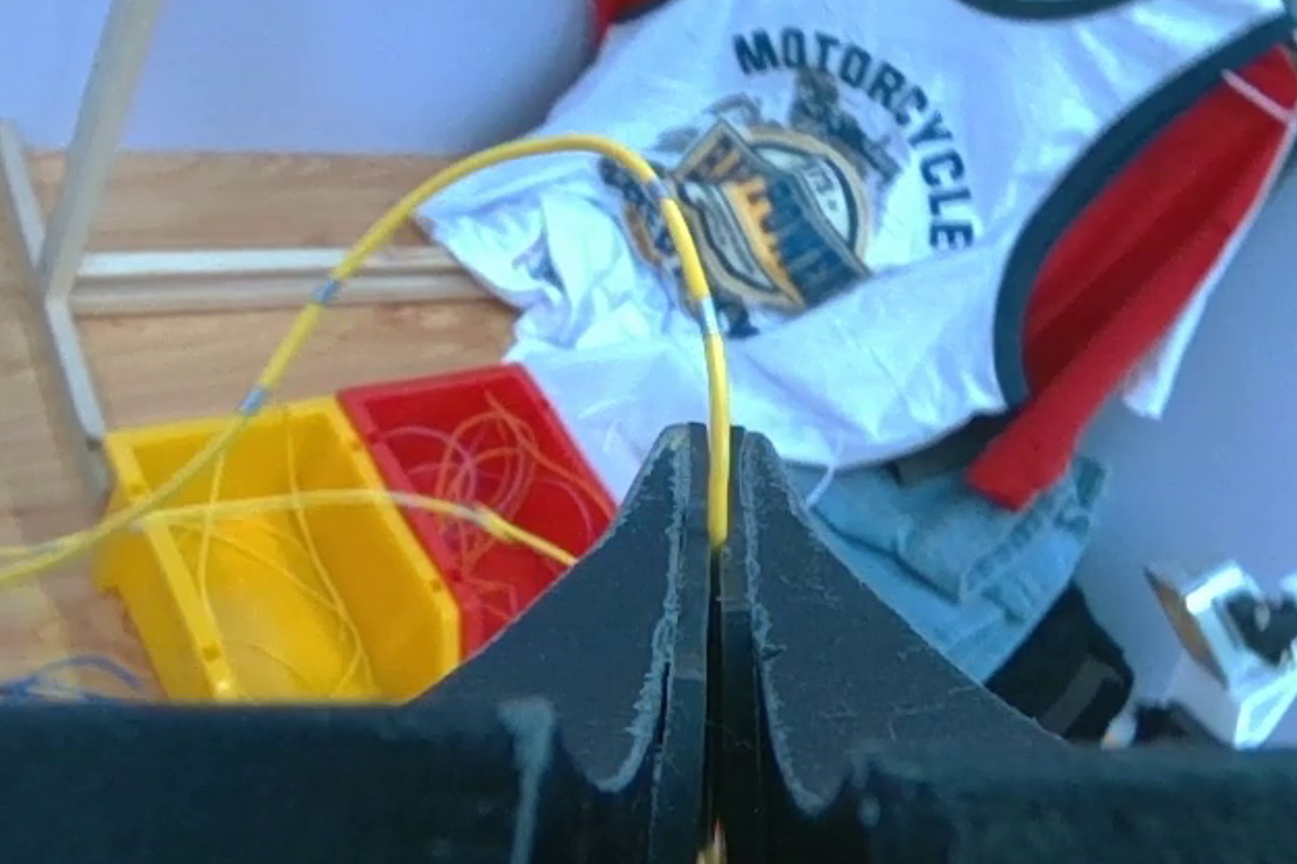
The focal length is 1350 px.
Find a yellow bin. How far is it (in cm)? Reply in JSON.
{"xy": [324, 628], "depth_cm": 68.6}
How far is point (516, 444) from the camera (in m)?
0.756
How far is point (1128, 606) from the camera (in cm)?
95.9
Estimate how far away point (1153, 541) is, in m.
0.942
